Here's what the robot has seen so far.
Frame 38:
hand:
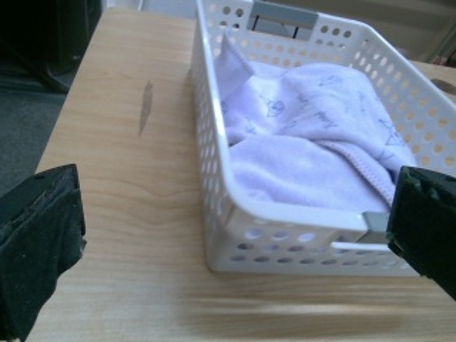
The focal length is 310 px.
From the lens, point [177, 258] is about 19.9 centimeters away.
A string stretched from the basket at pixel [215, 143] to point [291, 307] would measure 11.4 centimeters.
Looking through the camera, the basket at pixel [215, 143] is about 17.4 centimeters away.
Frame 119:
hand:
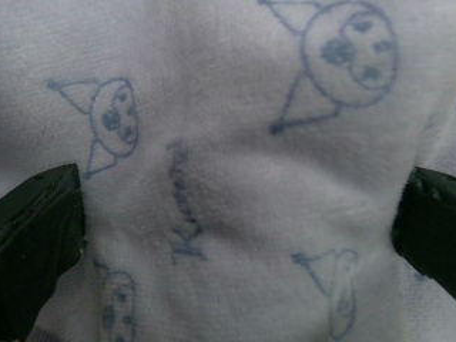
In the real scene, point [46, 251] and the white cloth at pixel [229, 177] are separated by 4.7 centimeters, point to point.
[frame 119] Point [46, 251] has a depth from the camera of 6.9 centimeters.
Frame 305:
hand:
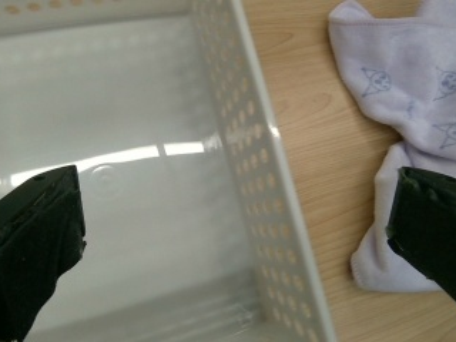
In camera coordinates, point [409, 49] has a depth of 27.1 centimeters.
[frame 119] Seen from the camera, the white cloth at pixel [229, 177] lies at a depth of 7.7 centimeters.
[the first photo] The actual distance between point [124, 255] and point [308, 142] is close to 14.5 centimeters.
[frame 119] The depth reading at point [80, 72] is 8.3 centimeters.
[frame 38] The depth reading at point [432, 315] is 22.0 centimeters.
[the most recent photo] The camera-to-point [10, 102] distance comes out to 21.8 centimeters.
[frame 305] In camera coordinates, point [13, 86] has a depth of 22.0 centimeters.
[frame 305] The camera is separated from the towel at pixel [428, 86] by 27.2 centimeters.
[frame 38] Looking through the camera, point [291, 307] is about 19.7 centimeters away.
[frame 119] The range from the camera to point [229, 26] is 7.3 centimeters.
